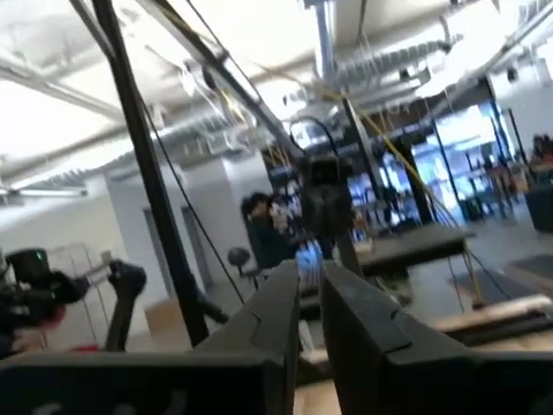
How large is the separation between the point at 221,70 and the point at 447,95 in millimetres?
4066

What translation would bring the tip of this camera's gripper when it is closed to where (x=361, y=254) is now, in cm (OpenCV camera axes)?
(30.8, 15.7, 129.6)

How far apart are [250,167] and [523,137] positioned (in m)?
3.91

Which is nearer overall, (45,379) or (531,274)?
(45,379)

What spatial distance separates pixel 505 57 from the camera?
503.9 centimetres

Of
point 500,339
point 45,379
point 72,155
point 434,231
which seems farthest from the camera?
point 72,155

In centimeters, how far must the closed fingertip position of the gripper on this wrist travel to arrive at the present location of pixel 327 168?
48.0

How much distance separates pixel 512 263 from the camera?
4.04 m

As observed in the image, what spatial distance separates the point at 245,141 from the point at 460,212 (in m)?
3.38

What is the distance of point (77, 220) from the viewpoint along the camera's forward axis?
5517 mm

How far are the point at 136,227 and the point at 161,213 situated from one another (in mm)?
5288

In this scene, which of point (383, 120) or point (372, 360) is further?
point (383, 120)

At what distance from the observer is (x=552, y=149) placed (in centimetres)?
480.9

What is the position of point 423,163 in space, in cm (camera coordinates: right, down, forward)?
(224.0, -67.5, 568.1)

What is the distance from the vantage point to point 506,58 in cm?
515.1

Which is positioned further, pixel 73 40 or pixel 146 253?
pixel 146 253

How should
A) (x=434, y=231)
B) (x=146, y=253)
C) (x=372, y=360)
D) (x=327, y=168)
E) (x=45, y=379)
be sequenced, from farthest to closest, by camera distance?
(x=146, y=253) → (x=434, y=231) → (x=327, y=168) → (x=372, y=360) → (x=45, y=379)

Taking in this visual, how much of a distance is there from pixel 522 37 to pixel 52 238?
6844 millimetres

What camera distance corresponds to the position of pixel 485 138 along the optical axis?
537.8 cm

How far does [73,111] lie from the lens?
409.6 centimetres

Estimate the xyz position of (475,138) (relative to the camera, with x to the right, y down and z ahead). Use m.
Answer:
(2.907, -1.002, 5.432)

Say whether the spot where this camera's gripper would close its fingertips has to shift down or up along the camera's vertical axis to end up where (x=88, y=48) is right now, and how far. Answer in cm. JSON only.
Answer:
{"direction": "up", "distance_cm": 136.7}

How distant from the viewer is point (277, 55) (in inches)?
162.91

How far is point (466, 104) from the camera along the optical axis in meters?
5.48

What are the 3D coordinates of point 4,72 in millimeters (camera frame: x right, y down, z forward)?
(-2143, -1066, 2924)

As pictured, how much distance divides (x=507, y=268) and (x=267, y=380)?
4.68 m

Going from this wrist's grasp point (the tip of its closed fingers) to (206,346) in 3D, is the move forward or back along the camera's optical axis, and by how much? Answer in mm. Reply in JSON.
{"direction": "back", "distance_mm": 50}
